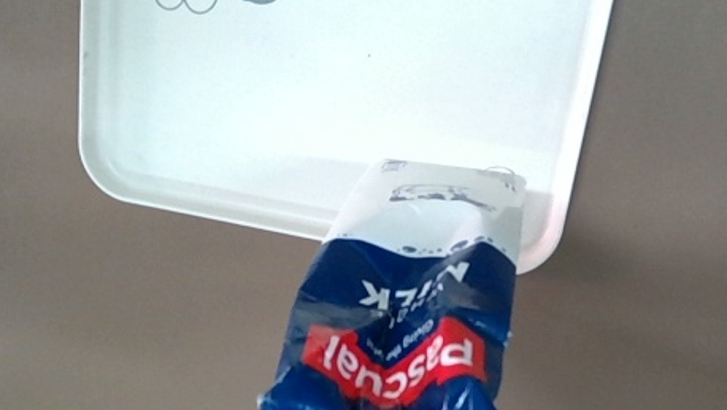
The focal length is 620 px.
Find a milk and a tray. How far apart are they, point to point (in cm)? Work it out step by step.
Milk: pixel (397, 386), depth ≈ 12.5 cm
Tray: pixel (350, 38), depth ≈ 36.7 cm
Difference across the image ≈ 14.7 cm
Depth difference = 36.7 - 12.5 = 24.2 cm
Distance = √(difference across the image² + depth difference²) = √(14.7² + 24.2²) = 28.3 cm
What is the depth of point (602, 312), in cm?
37.8
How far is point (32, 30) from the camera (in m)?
0.395
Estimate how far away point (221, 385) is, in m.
0.431
